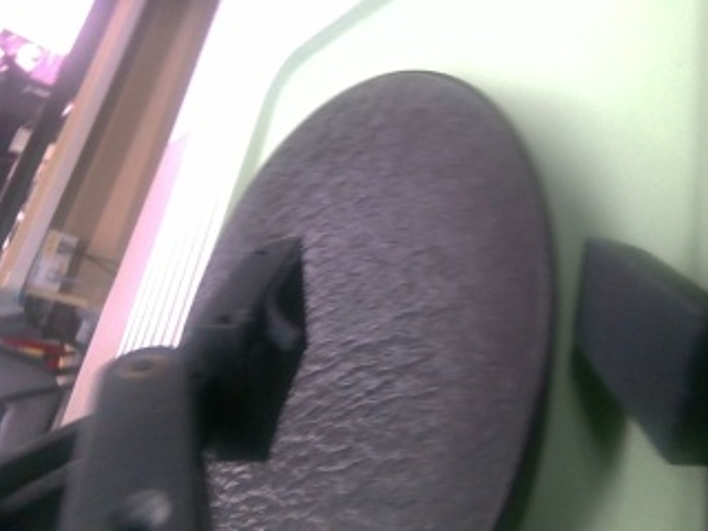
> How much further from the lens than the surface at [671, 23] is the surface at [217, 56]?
0.41 m.
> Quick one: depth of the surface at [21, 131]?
1.79 m.
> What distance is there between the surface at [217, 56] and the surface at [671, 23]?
0.50 m.
